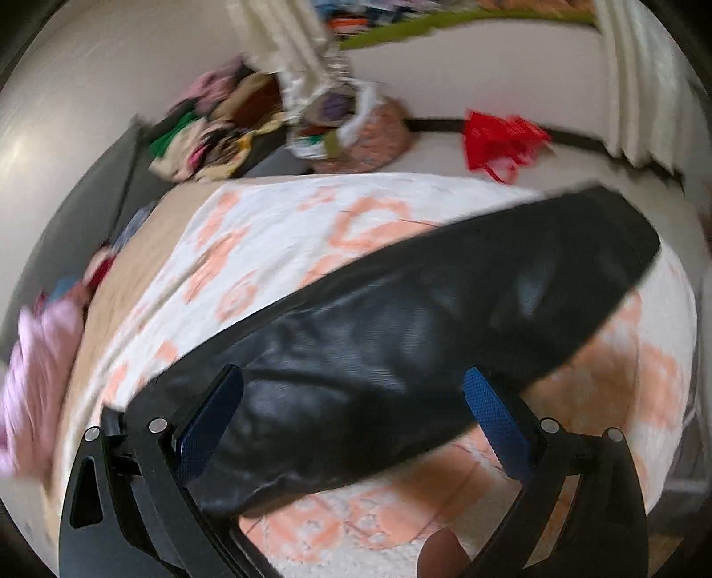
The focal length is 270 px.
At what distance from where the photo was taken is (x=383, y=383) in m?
0.14

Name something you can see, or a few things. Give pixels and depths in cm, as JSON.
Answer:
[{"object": "full laundry bag", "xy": [356, 133], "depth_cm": 109.2}, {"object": "red bag", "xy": [498, 137], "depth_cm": 83.5}]

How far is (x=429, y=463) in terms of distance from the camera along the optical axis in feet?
0.41

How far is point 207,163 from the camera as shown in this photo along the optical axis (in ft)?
3.83

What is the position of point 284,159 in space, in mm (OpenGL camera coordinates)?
(-369, 705, -1298)

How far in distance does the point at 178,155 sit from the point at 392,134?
3.679 ft

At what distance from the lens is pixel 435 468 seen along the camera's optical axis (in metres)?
0.12

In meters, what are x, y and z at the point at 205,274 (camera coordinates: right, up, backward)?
(-0.222, 0.025, -0.366)

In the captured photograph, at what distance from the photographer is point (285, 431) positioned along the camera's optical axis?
0.455 ft

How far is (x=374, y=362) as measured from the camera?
0.15 meters

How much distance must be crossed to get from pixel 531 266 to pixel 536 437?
0.360 feet

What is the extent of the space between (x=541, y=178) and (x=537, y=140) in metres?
0.16

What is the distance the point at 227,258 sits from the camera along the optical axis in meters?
0.36

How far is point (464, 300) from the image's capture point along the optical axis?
0.15m

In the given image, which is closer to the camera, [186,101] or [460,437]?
[460,437]

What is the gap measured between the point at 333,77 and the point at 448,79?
64.5 centimetres

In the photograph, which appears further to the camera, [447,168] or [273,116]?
[273,116]

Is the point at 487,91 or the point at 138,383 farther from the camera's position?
the point at 487,91
